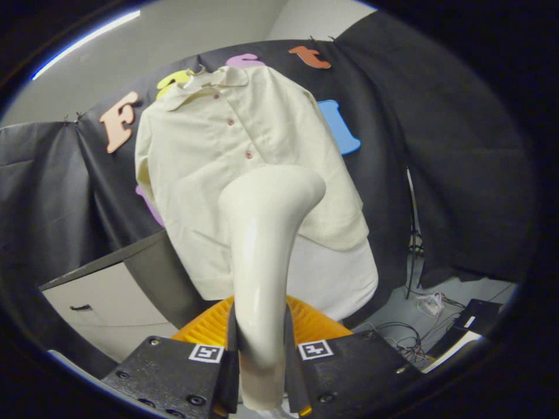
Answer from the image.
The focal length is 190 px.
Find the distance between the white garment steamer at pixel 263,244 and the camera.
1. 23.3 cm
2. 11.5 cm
2
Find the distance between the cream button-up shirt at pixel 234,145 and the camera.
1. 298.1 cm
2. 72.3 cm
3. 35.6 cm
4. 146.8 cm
3
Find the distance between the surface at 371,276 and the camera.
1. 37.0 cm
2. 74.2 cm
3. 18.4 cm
1
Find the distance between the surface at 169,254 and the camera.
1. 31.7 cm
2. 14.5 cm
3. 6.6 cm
1
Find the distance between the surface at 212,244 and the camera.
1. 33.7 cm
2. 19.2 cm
1
